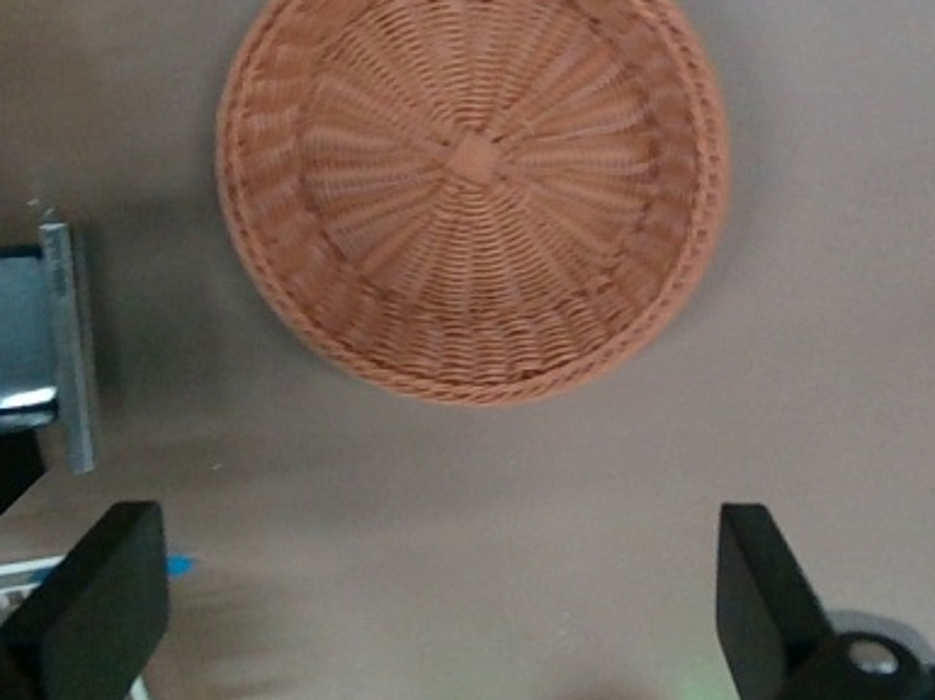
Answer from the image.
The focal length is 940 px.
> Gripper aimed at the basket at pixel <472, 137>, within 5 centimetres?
Yes.
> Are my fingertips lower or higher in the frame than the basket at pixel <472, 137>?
The fingertips are lower in the frame.
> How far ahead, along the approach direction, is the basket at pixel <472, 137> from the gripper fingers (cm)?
I'd say 42 centimetres.
